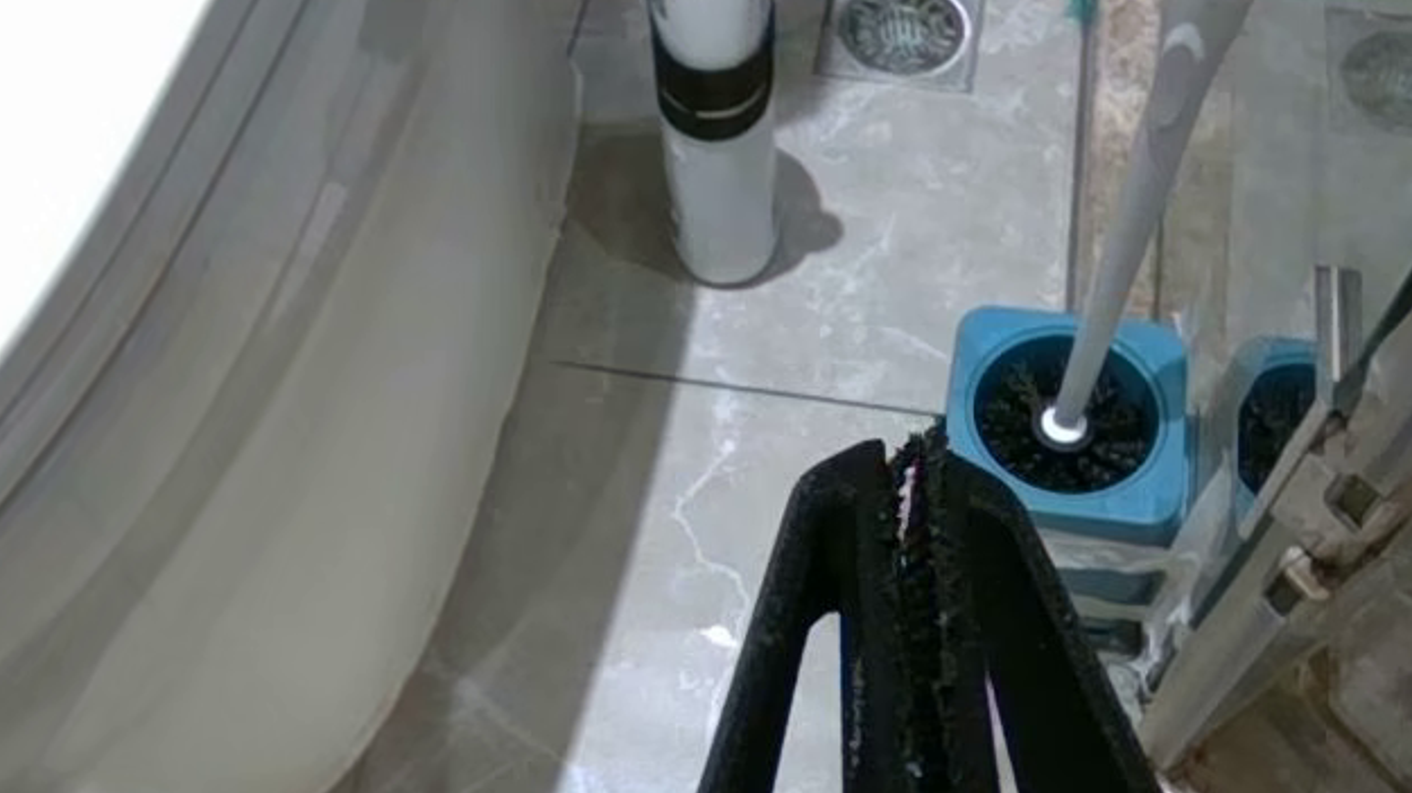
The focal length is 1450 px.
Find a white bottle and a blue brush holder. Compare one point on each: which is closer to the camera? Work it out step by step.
White bottle: at (717, 86), depth ~ 68.2 cm
Blue brush holder: at (1074, 439), depth ~ 60.8 cm
Comparison: 60.8 < 68.2
Closer to the camera: blue brush holder
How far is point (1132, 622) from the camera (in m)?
0.654
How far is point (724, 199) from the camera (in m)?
0.761
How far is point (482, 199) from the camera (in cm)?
73.1
